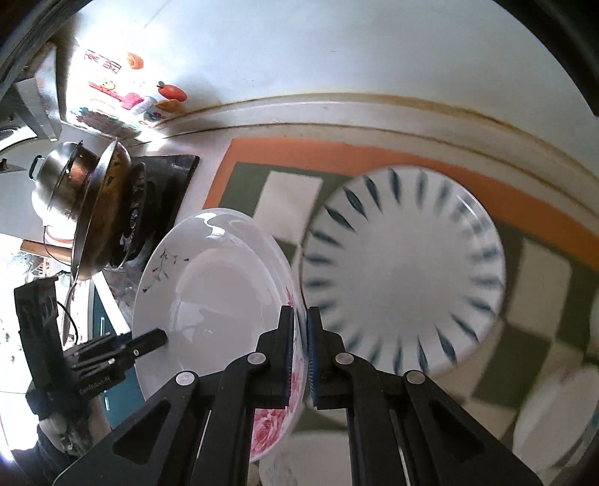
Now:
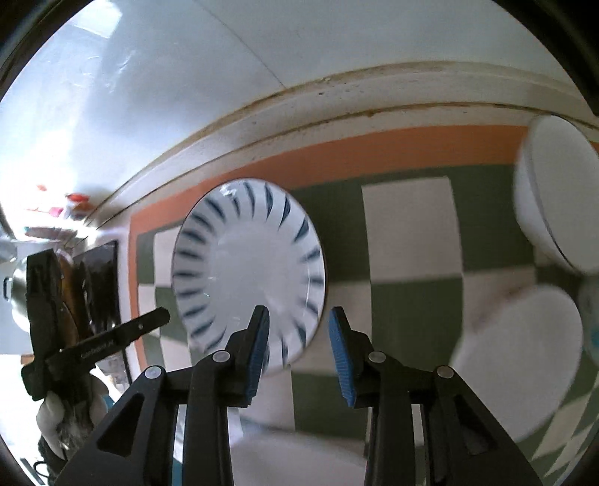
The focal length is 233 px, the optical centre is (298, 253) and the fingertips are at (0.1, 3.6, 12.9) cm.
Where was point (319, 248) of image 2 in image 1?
[500, 279]
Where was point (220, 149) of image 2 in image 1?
[408, 128]
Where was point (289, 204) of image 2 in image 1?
[483, 224]
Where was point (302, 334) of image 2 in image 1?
[448, 350]
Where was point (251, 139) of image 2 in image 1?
[442, 137]
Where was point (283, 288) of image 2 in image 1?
[434, 297]
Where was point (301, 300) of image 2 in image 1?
[452, 316]
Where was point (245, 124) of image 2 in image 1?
[446, 122]
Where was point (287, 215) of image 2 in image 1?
[475, 233]
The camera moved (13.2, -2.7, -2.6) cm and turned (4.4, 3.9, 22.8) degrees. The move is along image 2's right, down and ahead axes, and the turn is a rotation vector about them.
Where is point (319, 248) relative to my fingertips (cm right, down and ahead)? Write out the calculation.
Same point in image 1: (500, 279)
Lens distortion: too large to triangulate
Depth ≈ 17.3 cm
Right of the camera = (x - centre x) × depth / focal length = (319 - 298) × 17.3 / 233 = 1.6 cm
Down from the camera = (y - centre y) × depth / focal length = (248 - 253) × 17.3 / 233 = -0.4 cm
From the fingertips = (right, down, depth) - fingertips = (1.6, -0.4, 17.3) - (0.1, 3.6, 12.9) = (1.5, -4.0, 4.4) cm
Would closing now pinch that exact spot? no
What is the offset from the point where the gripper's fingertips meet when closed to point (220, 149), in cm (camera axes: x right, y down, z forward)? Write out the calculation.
Same point in image 1: (408, 128)
Lens distortion: too large to triangulate
Depth ≈ 23.1 cm
Right of the camera ≈ -8.6 cm
Down from the camera ≈ -11.6 cm
From the fingertips = (right, down, depth) - fingertips = (-8.6, -11.6, 23.1) - (0.1, 3.6, 12.9) = (-8.7, -15.2, 10.2) cm
Would closing now pinch that exact spot? no
